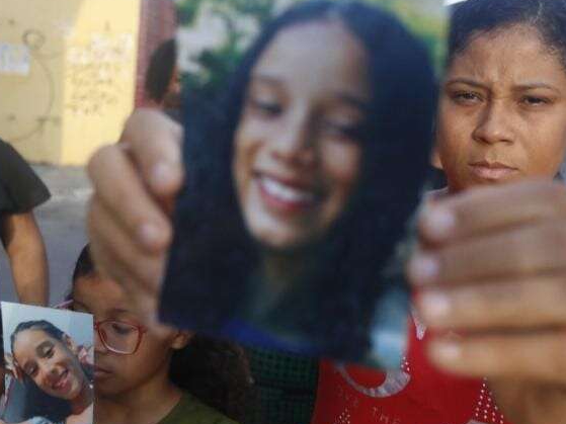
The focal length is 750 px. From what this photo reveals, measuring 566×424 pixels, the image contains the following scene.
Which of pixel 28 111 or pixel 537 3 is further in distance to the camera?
pixel 28 111

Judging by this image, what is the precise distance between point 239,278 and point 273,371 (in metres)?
1.04

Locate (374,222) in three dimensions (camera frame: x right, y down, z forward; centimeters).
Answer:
(7, 1, 62)

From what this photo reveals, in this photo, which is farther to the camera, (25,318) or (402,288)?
(25,318)

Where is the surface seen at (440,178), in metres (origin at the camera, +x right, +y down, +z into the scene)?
(0.26, -0.05, 1.23)

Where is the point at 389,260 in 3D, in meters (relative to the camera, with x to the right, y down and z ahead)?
(0.09, 0.04, 0.62)

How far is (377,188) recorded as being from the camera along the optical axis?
619 millimetres

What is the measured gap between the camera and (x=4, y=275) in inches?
196

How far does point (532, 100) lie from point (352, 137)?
305 millimetres

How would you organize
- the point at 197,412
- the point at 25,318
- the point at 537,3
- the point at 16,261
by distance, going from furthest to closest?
the point at 16,261
the point at 197,412
the point at 25,318
the point at 537,3

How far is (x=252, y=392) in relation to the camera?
5.29 feet

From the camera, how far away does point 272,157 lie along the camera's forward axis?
628mm

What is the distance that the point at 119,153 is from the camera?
2.17 ft

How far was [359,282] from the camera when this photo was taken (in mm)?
621

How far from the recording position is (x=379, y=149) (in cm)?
62

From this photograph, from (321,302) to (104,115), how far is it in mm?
6573

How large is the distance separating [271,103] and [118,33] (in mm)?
6658

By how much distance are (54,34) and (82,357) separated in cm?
738

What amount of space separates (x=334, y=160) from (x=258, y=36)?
12cm

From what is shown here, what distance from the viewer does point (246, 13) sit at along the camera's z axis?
0.62m

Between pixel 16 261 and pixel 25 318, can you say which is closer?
pixel 25 318

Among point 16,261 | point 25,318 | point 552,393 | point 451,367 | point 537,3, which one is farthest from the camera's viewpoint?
point 16,261

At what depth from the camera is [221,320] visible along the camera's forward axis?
2.11ft
